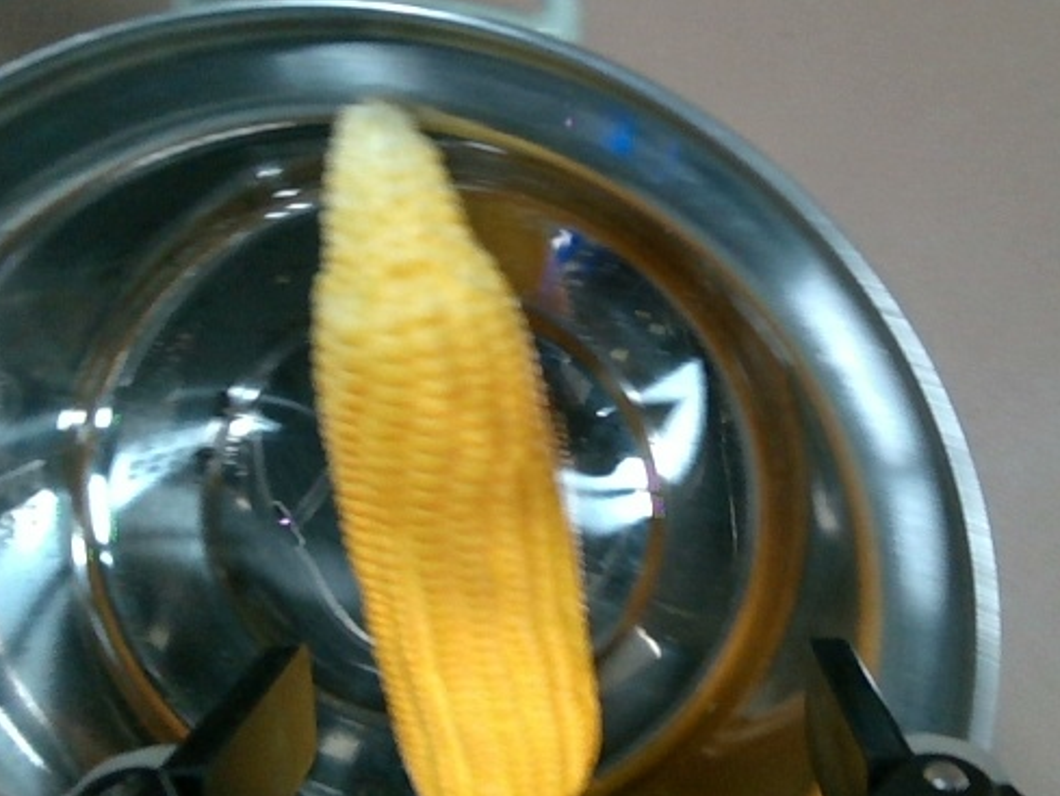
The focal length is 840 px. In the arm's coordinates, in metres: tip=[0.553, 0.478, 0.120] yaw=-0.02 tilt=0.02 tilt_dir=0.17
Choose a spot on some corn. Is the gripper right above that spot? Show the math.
Corn: pixel (451, 541)
Where the gripper would land: (566, 581)
Gap right in the picture ≈ -0.025 m
Gap up in the picture ≈ 0.014 m
Picture right, in the arm's axes = (cos(yaw), sin(yaw)) = (cos(-0.02), sin(-0.02)) = (1.000, -0.020)
Picture up, in the arm's axes = (-sin(yaw), cos(yaw)) = (0.020, 1.000)
Move = gap right · picture right + gap up · picture up = -0.025 · (1.000, -0.020) + 0.014 · (0.020, 1.000) = (-0.025, 0.015) m
New position = tip + move = (0.553, 0.478) + (-0.025, 0.015) = (0.528, 0.493) m
Distance to move = √((-0.025)² + 0.015²) = 0.029 m
Lined up (within 0.02 m)? 0.029 ≥ 0.02, so no
